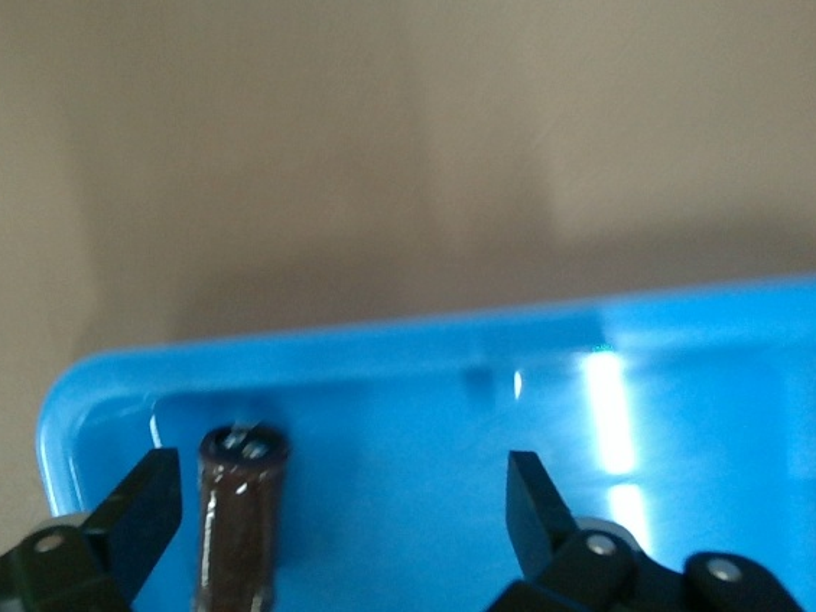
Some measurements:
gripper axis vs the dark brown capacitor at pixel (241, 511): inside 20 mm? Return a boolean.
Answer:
false
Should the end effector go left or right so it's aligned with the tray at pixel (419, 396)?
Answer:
Right, judging by the image.
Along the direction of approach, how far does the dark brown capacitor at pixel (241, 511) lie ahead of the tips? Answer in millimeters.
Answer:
It's 16 mm.
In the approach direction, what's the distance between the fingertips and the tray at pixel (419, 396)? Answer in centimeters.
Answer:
Roughly 2.4 cm ahead of the tips.
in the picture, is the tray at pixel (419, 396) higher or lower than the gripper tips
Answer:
The tray at pixel (419, 396) is higher in the picture.
